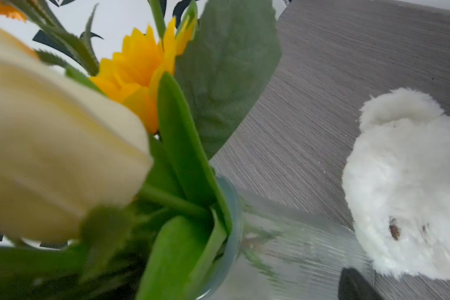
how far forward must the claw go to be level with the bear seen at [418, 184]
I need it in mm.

About 80 millimeters

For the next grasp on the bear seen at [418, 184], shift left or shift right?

Right

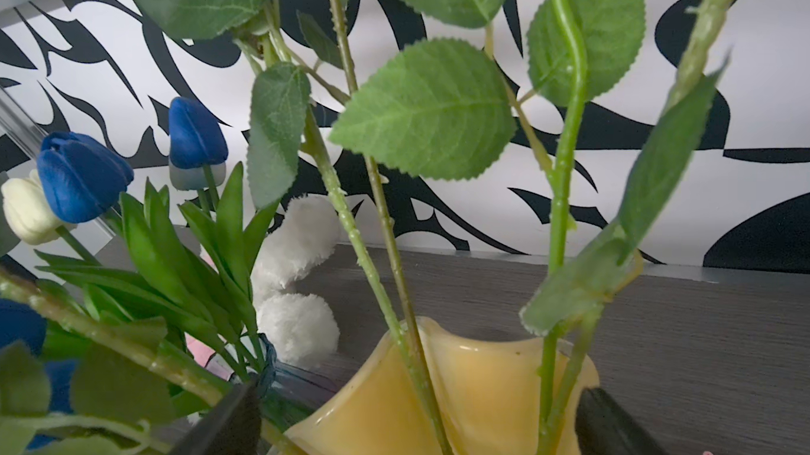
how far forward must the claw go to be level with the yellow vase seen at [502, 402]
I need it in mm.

About 50 millimeters

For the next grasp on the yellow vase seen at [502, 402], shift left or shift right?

Right

